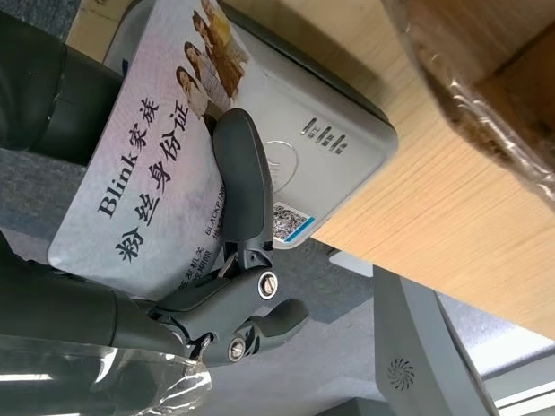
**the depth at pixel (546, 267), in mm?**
About 338 mm

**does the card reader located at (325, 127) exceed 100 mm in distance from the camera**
Yes

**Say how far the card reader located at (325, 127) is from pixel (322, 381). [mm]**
About 2809 mm

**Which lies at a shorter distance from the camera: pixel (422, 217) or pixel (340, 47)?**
Pixel (340, 47)

